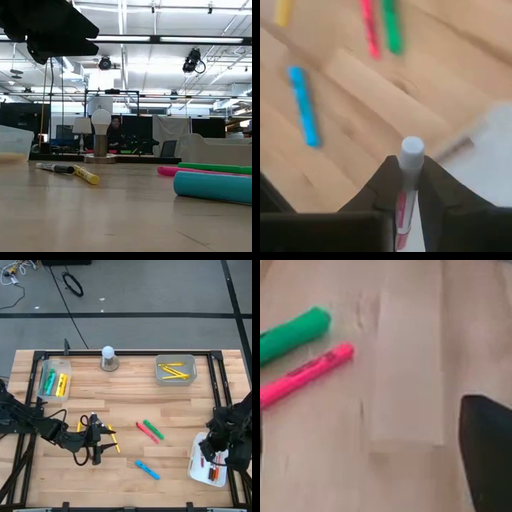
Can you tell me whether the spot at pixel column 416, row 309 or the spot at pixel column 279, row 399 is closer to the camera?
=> the spot at pixel column 279, row 399
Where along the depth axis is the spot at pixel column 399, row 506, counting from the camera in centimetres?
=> 27.9 cm
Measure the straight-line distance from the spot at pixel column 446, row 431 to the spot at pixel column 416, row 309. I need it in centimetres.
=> 10.7 cm
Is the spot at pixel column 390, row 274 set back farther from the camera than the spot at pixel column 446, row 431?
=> yes
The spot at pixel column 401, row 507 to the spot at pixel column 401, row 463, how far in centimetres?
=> 2.6 cm
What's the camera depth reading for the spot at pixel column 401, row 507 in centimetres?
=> 27.8 cm
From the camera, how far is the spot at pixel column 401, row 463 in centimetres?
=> 29.6 cm
